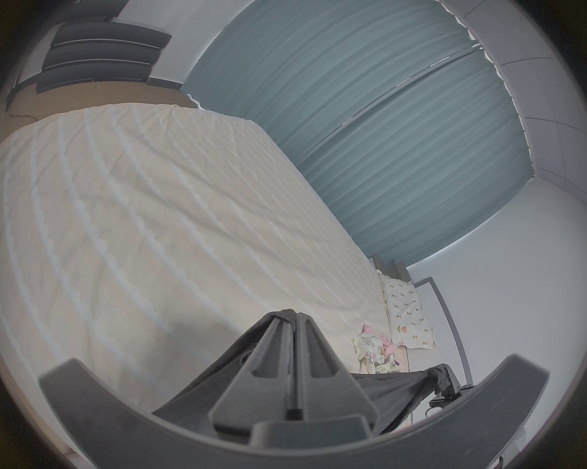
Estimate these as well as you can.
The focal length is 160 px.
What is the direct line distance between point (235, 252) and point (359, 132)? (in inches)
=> 54.2 in
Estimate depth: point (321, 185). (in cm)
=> Depth: 144.6 cm.
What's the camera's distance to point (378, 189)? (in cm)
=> Approximately 132.1 cm.
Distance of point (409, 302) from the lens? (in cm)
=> Roughly 108.2 cm from the viewpoint.
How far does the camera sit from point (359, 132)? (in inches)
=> The camera is 44.4 in from point (359, 132).
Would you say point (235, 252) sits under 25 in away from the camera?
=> Yes
